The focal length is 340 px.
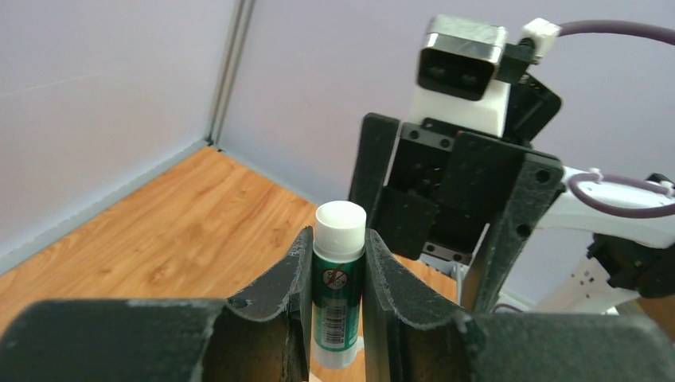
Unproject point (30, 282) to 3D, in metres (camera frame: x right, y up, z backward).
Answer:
(-0.426, -0.121, -0.463)

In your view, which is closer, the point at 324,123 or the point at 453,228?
the point at 453,228

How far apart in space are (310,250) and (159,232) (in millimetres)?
585

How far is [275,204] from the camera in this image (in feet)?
2.59

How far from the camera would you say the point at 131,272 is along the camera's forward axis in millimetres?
533

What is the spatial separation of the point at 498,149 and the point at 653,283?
1.163 feet

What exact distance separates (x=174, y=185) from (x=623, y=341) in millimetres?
770

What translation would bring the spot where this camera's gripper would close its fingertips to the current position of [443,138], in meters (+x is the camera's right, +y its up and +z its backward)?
(0.064, 0.053, -0.066)

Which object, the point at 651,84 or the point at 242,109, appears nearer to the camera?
the point at 651,84

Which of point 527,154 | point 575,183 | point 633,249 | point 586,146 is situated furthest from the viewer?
point 586,146

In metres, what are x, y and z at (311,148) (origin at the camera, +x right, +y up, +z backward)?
(-0.080, 0.114, -0.861)

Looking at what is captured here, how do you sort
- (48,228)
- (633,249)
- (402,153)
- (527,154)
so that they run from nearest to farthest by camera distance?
1. (527,154)
2. (402,153)
3. (633,249)
4. (48,228)

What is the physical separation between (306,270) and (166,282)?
1.750ft

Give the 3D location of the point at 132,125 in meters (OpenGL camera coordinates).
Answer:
(-0.373, 0.122, -0.603)

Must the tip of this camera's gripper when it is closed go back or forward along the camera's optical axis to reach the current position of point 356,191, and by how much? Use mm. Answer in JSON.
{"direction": "forward", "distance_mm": 66}

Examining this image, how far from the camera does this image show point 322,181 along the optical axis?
0.90 metres

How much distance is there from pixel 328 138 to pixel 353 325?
725mm

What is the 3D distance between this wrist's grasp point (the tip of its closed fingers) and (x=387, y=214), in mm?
94

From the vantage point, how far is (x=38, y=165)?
1.523 ft

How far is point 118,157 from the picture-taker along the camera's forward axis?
0.61 metres

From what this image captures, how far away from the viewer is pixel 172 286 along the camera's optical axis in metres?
0.54

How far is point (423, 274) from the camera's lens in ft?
2.69

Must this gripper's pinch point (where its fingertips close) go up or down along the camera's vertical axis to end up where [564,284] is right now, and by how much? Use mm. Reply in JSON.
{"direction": "down", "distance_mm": 118}

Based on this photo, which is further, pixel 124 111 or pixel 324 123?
pixel 324 123

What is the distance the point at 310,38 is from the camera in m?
0.73

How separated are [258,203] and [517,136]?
1.966ft

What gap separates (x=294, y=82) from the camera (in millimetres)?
787
